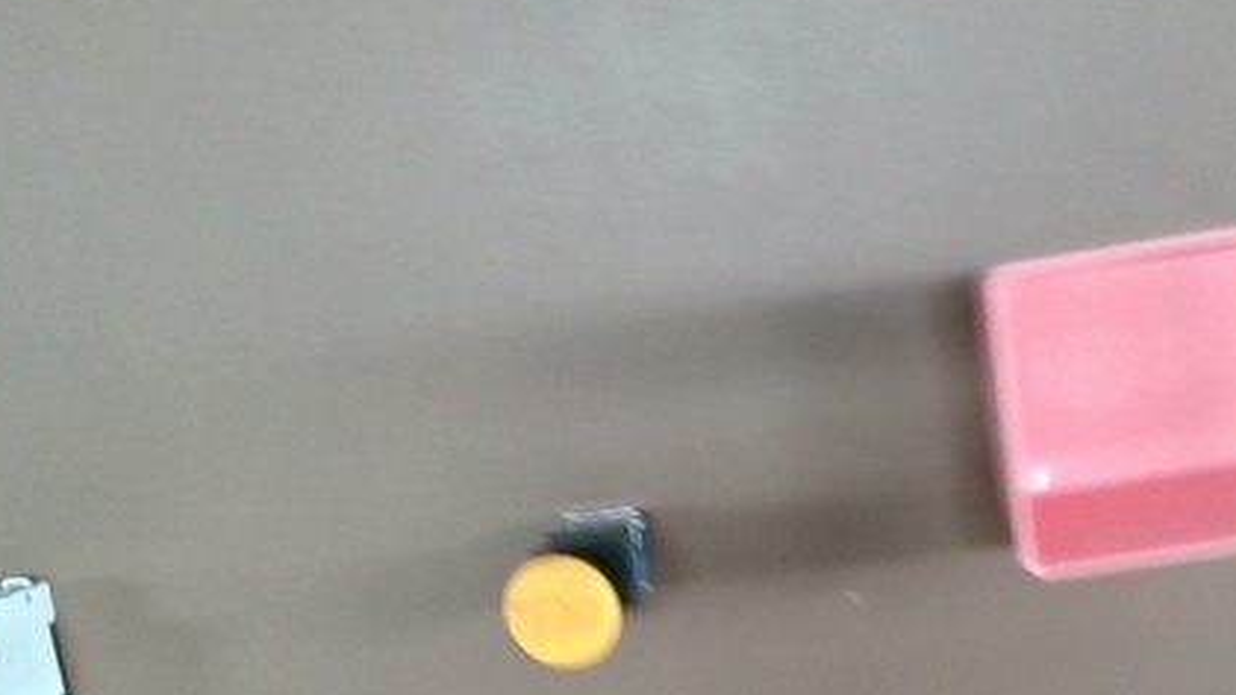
Query: How wide does the yellow cap at (563, 611) measure? (in inches)
Result: 1.6 in
